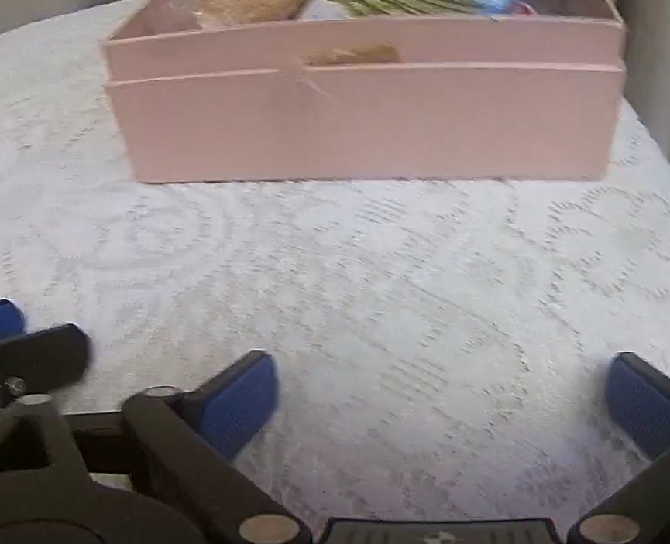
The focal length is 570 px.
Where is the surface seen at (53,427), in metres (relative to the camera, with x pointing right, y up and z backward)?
(-0.044, -0.024, -0.081)

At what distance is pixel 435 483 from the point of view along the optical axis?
0.136 meters

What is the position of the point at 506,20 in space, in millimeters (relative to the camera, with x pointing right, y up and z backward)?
(53, 81, -169)

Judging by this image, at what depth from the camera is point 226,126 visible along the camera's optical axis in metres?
0.212

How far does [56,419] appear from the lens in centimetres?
8.4

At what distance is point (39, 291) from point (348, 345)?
4.95 inches

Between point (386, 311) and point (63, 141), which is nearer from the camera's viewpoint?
point (386, 311)

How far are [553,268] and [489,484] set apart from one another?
80mm

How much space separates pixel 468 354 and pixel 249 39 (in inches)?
4.90

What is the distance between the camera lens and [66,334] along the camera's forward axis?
0.552ft

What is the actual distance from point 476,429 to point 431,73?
11.4cm

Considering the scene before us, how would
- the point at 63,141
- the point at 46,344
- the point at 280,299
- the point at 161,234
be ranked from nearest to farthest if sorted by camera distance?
the point at 46,344, the point at 280,299, the point at 161,234, the point at 63,141

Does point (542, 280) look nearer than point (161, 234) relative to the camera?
Yes

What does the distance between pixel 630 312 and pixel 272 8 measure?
0.180 m

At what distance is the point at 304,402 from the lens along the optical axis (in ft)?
0.522

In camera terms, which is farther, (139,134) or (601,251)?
(139,134)

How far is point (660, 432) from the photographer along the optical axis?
9.4cm

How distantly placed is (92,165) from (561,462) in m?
0.240

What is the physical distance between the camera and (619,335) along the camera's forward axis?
0.158 meters

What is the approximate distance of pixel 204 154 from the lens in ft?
0.732

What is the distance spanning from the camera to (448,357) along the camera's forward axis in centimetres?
16.3

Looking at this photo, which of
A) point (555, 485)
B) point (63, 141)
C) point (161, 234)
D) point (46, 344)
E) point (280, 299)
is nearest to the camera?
point (555, 485)

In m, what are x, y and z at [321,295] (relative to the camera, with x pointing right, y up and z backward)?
(-0.005, -0.008, -0.187)
